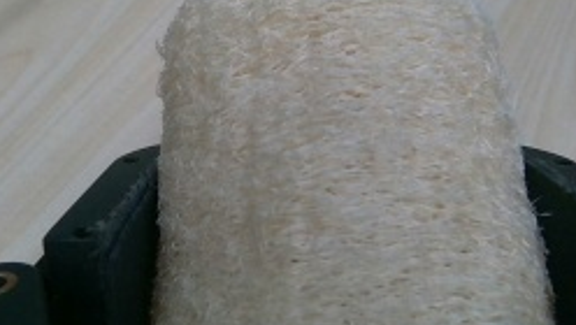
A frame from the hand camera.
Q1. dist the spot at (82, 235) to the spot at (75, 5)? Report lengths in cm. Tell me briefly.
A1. Somewhere around 14.5 cm.

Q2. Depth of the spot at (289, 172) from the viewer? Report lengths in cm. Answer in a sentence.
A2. Its depth is about 6.5 cm.

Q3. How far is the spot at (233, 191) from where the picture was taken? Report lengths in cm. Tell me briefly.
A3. About 6.8 cm.

